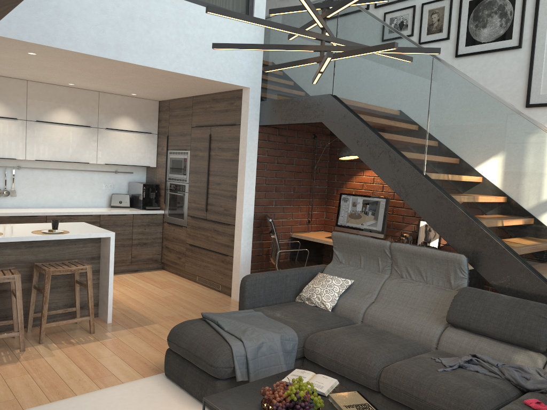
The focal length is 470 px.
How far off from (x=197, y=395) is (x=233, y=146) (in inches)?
122

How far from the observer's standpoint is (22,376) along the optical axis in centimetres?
324

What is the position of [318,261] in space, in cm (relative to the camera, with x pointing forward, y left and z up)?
(619, -59, -74)

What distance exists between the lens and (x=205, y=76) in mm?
4836

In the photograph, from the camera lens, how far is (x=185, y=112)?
6.24 m

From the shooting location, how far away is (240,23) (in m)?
5.06

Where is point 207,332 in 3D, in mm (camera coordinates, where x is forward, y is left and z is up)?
(3119, 434, -842)

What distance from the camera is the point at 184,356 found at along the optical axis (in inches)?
122

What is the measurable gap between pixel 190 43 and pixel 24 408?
11.3 feet

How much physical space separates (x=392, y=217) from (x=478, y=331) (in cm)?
245

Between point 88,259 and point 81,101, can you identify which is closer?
point 88,259

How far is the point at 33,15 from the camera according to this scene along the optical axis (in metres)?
3.75

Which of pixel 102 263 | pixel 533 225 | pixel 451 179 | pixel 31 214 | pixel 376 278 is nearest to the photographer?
pixel 533 225

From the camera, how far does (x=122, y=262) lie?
6346 millimetres

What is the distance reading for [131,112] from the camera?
6.51m

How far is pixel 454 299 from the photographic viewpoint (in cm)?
329

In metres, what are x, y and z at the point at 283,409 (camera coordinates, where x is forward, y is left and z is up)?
(2.23, -0.05, -0.96)

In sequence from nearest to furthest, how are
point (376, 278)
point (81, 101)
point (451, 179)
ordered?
1. point (451, 179)
2. point (376, 278)
3. point (81, 101)

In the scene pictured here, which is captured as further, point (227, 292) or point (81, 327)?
point (227, 292)

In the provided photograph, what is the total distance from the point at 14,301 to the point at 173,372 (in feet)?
5.25

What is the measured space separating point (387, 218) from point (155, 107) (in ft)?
11.9

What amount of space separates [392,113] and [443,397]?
2400mm
